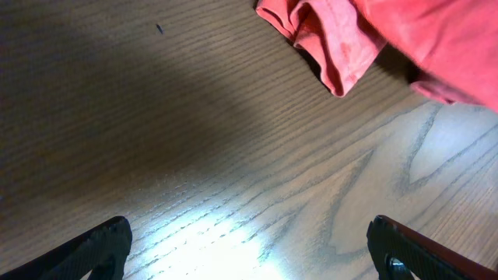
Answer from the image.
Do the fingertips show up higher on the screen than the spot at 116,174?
no
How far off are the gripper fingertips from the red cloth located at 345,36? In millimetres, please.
143
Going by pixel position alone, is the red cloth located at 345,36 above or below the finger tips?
above
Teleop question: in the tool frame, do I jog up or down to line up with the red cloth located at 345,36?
up
